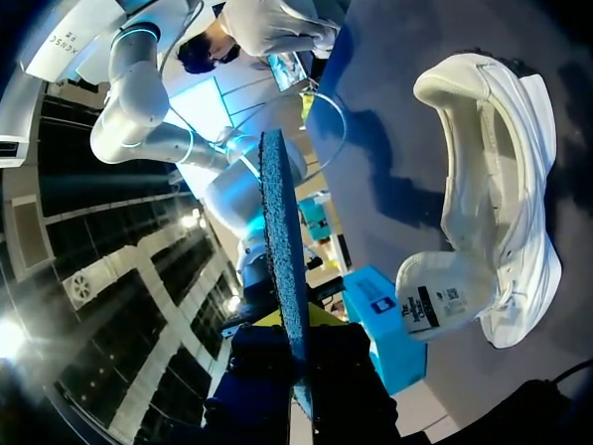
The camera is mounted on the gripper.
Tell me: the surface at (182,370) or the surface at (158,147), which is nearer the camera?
surface at (158,147)

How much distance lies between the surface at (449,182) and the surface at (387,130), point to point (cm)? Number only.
24.8

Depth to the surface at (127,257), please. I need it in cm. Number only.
328.5

